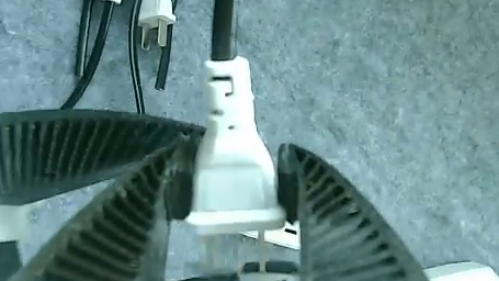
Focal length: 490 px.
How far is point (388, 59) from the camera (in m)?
0.31
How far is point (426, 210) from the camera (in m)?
0.30
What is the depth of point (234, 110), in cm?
11.5
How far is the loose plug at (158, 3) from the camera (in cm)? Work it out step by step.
True size ≈ 1.8 cm
Opposite edges: (140, 5), (171, 2)
Size in the image = √((171 - 140)² + (5 - 2)²) = 31 px
Depth = focal length × true size / size in the image = 490 × 1.8 / 31 = 28.5 cm
